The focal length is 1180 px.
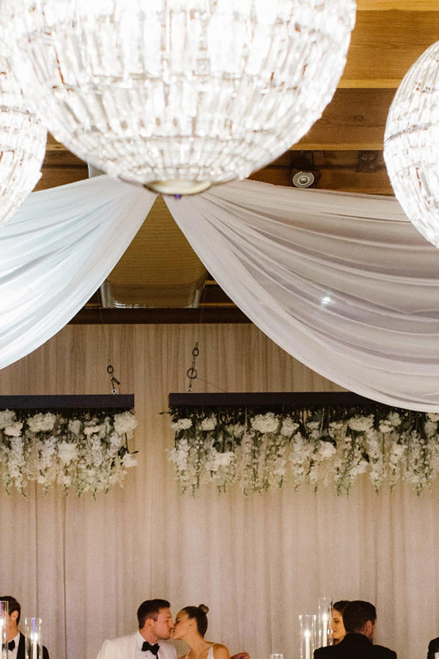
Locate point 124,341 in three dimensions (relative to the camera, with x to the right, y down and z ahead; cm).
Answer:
(-78, 10, 964)

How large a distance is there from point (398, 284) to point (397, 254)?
0.10 metres

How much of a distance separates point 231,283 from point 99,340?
18.1 feet

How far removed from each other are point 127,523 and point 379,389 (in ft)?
17.7

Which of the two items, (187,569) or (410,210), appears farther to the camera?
(187,569)

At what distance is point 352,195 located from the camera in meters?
4.13

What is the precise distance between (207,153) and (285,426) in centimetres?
654

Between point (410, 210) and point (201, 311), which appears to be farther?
point (201, 311)

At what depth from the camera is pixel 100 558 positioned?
30.2ft

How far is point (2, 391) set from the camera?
9497 millimetres

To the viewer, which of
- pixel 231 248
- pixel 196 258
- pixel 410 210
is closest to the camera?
pixel 410 210

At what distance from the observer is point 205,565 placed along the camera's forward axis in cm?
926

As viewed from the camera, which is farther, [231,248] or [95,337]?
[95,337]

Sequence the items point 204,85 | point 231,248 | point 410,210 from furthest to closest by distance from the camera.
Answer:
point 231,248
point 410,210
point 204,85

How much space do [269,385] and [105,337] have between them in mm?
1400

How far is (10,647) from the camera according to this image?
750cm

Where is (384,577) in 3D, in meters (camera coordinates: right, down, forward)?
(1.30, 1.96, 9.26)

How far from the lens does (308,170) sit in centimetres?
613

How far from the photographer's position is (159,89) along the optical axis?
1549 millimetres

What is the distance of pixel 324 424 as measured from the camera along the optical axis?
8133mm

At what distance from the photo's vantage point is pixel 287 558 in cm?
928

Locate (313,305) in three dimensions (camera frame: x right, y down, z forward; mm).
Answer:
(330, -84, 4178)

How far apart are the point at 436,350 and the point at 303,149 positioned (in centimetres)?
193
